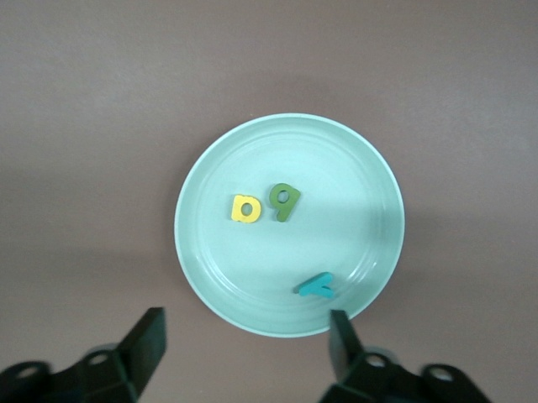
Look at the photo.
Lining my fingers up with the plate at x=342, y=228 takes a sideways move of 7.8 centimeters right.
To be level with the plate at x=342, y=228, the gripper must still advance 14.1 centimeters.
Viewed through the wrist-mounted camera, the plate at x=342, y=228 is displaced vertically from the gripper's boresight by 1.9 centimeters up.
